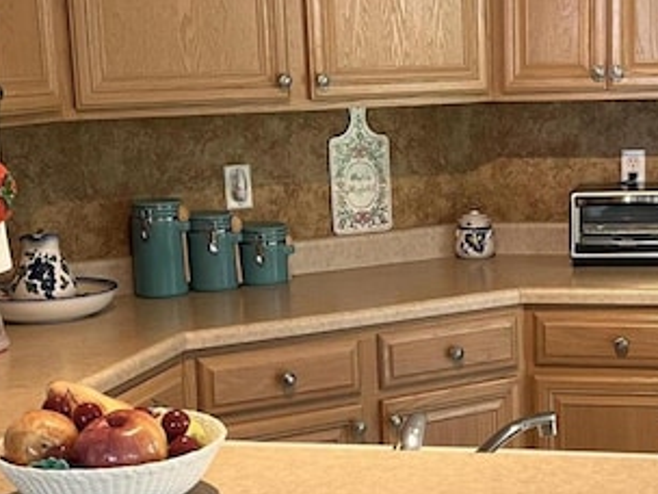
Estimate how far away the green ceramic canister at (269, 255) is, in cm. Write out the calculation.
Endpoints: (266, 221), (266, 288)
Real size ≈ 17.0 cm
Apparent size = 288 − 221 = 67 px
Focal length ≈ 1400 px
Depth = focal length × real size ÷ apparent size = 1400 × 17.0 ÷ 67 = 355.2 cm
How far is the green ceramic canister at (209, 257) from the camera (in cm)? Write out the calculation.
Endpoints: (210, 211), (214, 293)
Real size ≈ 20.5 cm
Apparent size = √((214 − 210)² + (293 − 211)²) = 82 px
Depth = focal length × real size ÷ apparent size = 1400 × 20.5 ÷ 82 = 350.0 cm
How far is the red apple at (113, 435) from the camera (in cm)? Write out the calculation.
Endpoints: (71, 448), (167, 441)
Real size ≈ 9.9 cm
Apparent size = √((167 − 71)² + (448 − 441)²) = 96 px
Depth = focal length × real size ÷ apparent size = 1400 × 9.9 ÷ 96 = 144.4 cm
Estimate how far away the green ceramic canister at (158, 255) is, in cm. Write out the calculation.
Endpoints: (156, 199), (160, 300)
Real size ≈ 24.8 cm
Apparent size = √((160 − 156)² + (300 − 199)²) = 101 px
Depth = focal length × real size ÷ apparent size = 1400 × 24.8 ÷ 101 = 343.8 cm
